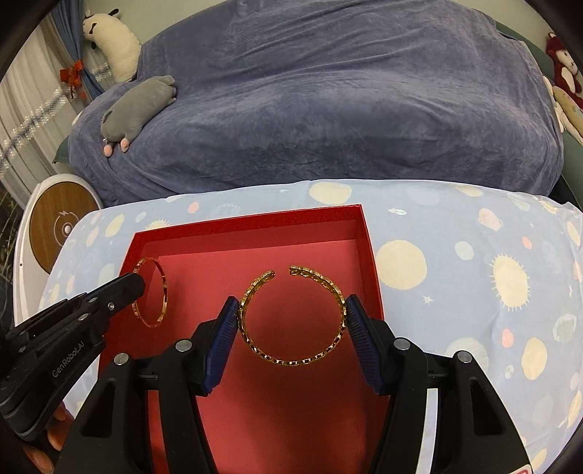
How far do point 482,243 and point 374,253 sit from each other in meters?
0.13

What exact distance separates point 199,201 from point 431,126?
62.9 centimetres

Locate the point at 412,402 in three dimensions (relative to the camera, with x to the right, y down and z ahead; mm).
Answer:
(33, 43, 45)

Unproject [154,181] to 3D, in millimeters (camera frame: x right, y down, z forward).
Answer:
(-534, -247, 730)

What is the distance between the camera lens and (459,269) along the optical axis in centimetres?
17.7

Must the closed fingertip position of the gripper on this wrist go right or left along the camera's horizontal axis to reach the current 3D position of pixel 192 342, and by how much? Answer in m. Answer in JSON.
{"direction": "left", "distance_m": 0.039}

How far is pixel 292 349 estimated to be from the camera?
169mm

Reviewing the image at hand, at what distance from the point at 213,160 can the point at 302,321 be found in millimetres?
654

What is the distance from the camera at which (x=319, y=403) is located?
14.0cm

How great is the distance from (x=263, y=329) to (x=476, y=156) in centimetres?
77.4

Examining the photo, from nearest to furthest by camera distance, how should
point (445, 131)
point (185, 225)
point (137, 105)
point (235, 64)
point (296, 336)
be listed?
point (296, 336) < point (185, 225) < point (445, 131) < point (137, 105) < point (235, 64)

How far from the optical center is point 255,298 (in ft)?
0.65

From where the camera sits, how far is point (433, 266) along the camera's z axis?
0.18 m

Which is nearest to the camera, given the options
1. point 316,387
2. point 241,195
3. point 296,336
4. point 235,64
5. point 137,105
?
point 316,387

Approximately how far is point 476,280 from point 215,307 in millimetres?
256

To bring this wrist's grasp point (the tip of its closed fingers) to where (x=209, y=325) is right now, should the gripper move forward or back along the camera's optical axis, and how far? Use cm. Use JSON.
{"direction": "back", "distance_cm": 4.3}

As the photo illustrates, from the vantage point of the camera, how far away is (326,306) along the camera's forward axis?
184 mm

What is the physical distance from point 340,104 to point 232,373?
64.3 cm

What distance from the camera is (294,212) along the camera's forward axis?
0.19 meters

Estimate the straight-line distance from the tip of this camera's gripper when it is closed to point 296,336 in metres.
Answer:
0.06

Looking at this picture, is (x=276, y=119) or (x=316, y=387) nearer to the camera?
(x=316, y=387)

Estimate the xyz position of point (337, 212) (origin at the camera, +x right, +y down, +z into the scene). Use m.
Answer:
(0.037, -0.028, 0.184)

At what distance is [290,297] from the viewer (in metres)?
0.19

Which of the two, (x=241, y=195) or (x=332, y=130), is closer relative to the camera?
(x=241, y=195)

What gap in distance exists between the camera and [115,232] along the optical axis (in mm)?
307

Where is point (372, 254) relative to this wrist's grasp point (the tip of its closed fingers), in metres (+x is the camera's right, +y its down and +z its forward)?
(0.054, -0.031, 0.020)

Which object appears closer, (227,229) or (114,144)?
(227,229)
